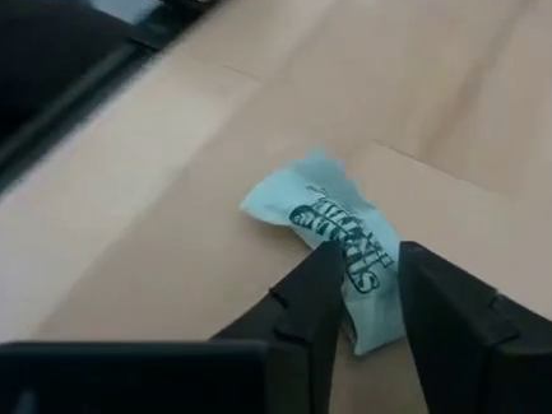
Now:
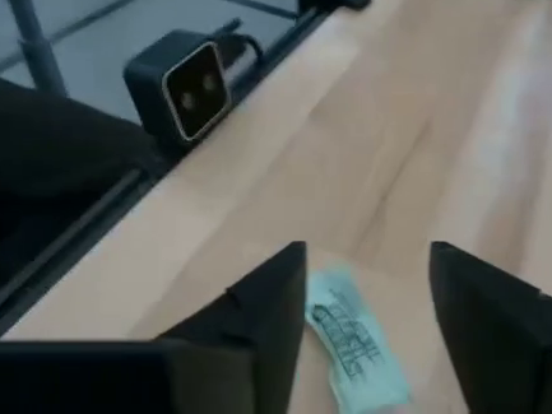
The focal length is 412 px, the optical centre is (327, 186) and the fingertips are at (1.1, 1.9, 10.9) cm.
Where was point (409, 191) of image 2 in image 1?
[510, 69]
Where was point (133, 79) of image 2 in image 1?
out of view
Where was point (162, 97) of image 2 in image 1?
out of view
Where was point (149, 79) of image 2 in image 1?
out of view
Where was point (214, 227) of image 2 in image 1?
[227, 116]
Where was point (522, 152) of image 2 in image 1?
out of view
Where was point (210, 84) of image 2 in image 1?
out of view
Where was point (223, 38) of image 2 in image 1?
out of view
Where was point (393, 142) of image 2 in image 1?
[483, 5]
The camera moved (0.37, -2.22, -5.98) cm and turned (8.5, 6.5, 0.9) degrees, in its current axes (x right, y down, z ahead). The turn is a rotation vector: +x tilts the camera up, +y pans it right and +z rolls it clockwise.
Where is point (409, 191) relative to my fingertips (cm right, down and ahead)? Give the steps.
In image 1: (510, 69)
Lens distortion: small
Without the rotation = (510, 69) rotated by (-8.5, -6.5, -0.9) degrees = (451, 134)
Disparity in y = 134 − 191 = -57 px
Pixels from centre = 134 − 186 = -52 px
Depth = (focal length × move down − pixels from centre × move ahead) ÷ disparity = (412 × (-2.22) − (-52) × (-5.98)) ÷ (-57) = (-914.64 − 310.96) ÷ (-57) = -1225.6 ÷ (-57) = 21.5 cm
Right of the camera = (x − centre x) × depth ÷ focal length = (409 − 327) × 21.5 ÷ 412 = 4.3 cm
Down from the camera = (y − centre y) × depth ÷ focal length = (191 − 186) × 21.5 ÷ 412 = 0.3 cm
Offset = (right, down, depth) − fingertips = (4.3, 0.3, 21.5) − (1.1, 1.9, 10.9) = (3.2, -1.6, 10.6) cm
If I closed now, would that point be between the fingertips? no
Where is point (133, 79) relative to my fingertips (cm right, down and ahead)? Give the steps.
In image 1: out of view, so can't triangulate
Depth ≈ 19.9 cm
Right of the camera = (x − centre x) × depth ÷ focal length = (133 − 327) × 19.9 ÷ 412 = -9.4 cm
Down from the camera = (y − centre y) × depth ÷ focal length = (79 − 186) × 19.9 ÷ 412 = -5.2 cm
Offset = (right, down, depth) − fingertips = (-9.4, -5.2, 19.9) − (1.1, 1.9, 10.9) = (-10.5, -7.1, 9.0) cm
If I closed now, would that point be between the fingertips? no
